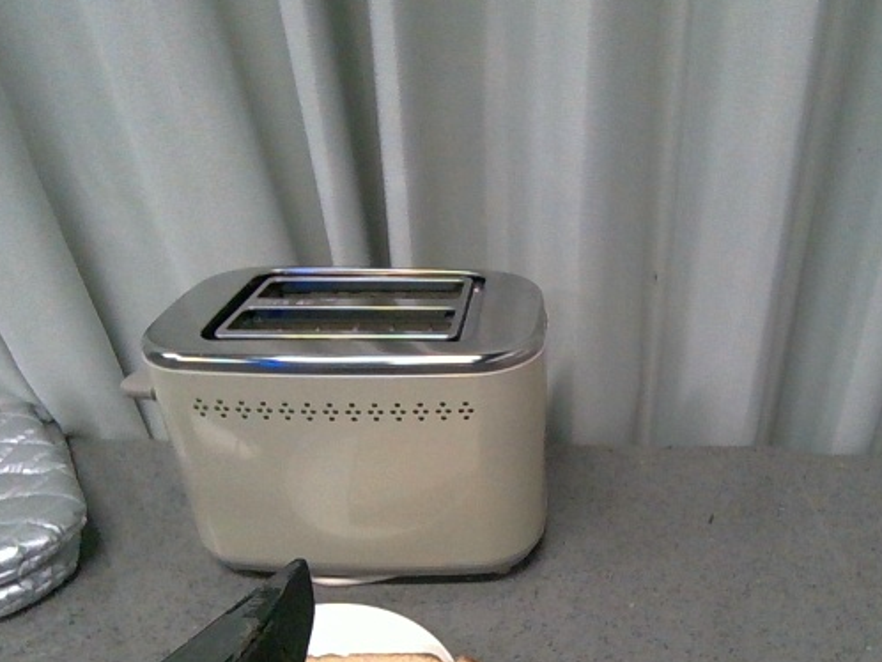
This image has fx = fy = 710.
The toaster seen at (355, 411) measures 24 cm across.
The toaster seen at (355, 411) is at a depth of 42 cm.
